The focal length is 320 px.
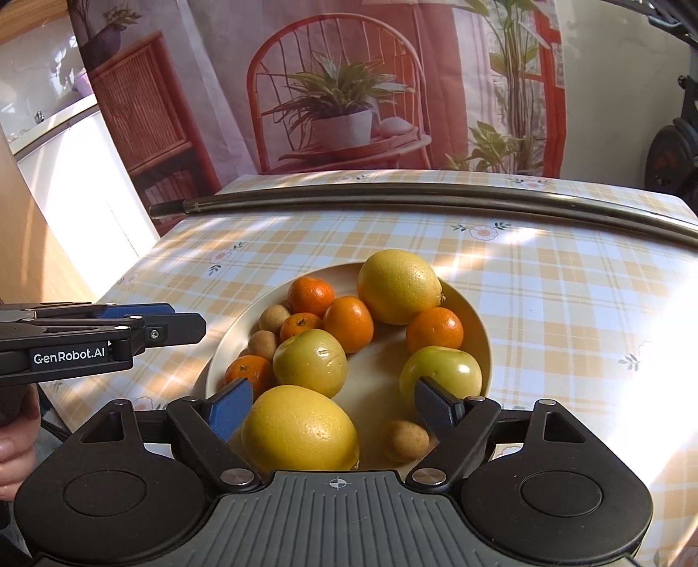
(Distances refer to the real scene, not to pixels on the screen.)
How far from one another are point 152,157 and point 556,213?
78.3 centimetres

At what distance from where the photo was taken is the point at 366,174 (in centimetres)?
51.0

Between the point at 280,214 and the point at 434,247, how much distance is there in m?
0.238

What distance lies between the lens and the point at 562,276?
9.79 inches

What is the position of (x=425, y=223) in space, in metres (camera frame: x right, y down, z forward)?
(0.105, -0.093, 0.358)

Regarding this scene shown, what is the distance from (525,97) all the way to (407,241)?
0.747 m

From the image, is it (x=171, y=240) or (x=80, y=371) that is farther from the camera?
(x=171, y=240)

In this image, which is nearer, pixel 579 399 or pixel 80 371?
pixel 80 371

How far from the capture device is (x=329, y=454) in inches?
4.69

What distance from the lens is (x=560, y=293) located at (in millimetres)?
235

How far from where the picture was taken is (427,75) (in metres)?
0.610

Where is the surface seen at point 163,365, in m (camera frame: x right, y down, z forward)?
(-0.166, 0.059, 0.283)

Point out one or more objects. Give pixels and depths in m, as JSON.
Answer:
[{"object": "small brown fruit", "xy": [406, 441], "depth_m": 0.160}, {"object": "big yellow citrus", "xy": [299, 430], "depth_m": 0.119}, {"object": "bowl", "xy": [482, 336], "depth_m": 0.197}]

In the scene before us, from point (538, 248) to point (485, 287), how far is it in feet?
0.299

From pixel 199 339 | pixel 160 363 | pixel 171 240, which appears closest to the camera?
pixel 199 339

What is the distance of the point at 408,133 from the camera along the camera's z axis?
2.316ft

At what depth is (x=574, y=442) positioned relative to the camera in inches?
2.43

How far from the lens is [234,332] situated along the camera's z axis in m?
0.256
